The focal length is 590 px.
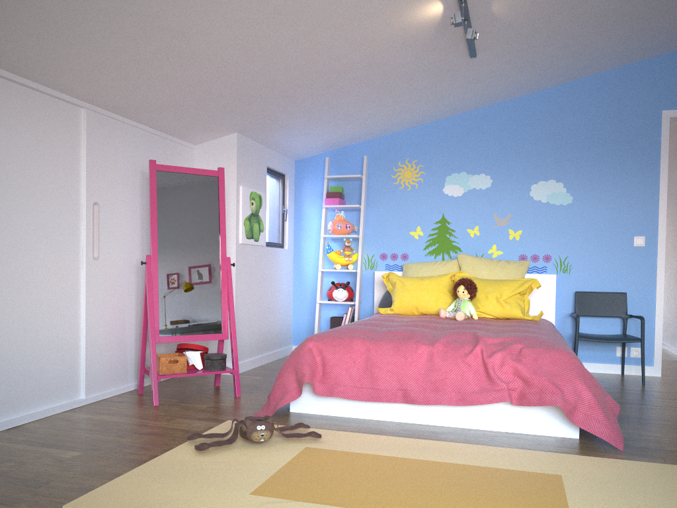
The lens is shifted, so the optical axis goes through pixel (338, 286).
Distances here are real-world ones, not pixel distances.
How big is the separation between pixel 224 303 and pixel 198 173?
86 centimetres

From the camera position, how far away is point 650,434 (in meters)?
3.01

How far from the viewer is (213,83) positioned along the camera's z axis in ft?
11.4

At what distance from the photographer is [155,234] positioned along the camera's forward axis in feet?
11.9

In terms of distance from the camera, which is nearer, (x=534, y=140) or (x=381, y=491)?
(x=381, y=491)

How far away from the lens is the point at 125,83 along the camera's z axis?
3245mm

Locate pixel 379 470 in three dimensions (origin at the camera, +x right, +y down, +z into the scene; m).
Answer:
(0.17, 0.75, 2.39)

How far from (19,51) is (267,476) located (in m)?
2.22

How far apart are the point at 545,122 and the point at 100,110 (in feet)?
11.4

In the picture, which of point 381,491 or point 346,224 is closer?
point 381,491

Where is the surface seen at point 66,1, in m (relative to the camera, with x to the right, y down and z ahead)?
(-1.12, -1.17, 2.40)

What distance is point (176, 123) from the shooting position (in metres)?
3.99

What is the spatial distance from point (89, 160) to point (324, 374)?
186 cm

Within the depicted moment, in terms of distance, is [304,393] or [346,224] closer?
[304,393]

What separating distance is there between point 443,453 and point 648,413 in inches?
63.0

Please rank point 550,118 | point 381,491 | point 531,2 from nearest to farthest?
point 381,491 < point 531,2 < point 550,118

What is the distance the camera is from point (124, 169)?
148 inches

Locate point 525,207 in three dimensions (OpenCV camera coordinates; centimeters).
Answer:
(160, -67, 499)

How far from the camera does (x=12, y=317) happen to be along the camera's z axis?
2.96 m

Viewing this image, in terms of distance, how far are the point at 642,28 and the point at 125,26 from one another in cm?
338

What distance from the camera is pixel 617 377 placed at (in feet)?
15.3

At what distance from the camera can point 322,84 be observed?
3836 mm

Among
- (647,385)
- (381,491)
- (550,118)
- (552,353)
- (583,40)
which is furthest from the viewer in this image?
(550,118)
